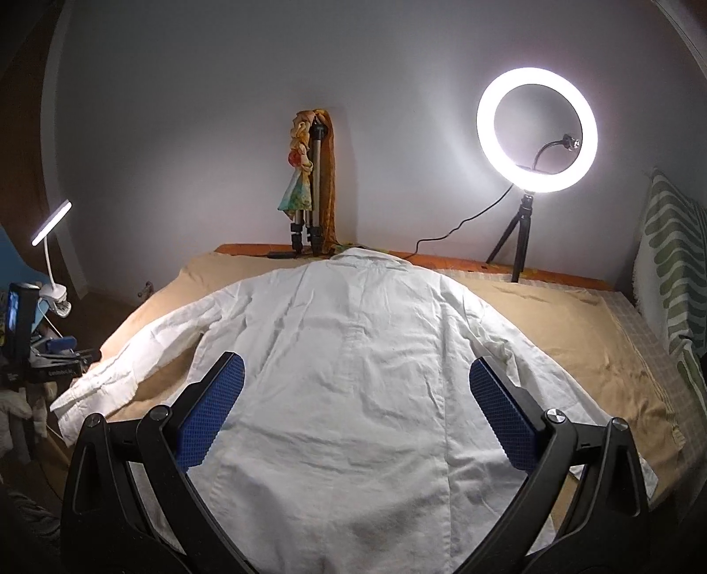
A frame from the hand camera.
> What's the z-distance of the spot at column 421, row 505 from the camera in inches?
7
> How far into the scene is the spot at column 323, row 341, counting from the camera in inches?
15
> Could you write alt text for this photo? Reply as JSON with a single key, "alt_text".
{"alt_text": "A white long-sleeved garment laid flat on a tan cover between two black gripper jaws with blue pads, with a lit ring light against a pale wall."}
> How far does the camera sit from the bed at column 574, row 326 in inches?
16
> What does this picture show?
A white long-sleeved garment is spread out on a tan-covered surface, with a black and blue gripper jaw on each side in the foreground and a glowing ring light behind.
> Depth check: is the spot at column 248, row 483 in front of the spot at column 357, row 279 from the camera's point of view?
Yes
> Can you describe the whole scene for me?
A white garment lies with its sleeves spread on a tan-covered surface, and two black gripper jaws with blue textured pads reach in from the bottom. Along the pale wall behind it stand a tripod draped with colorful cloth and a bright ring light on a black tripod. A smaller lit lamp is on the left, and a green and white patterned pillow leans at the right.
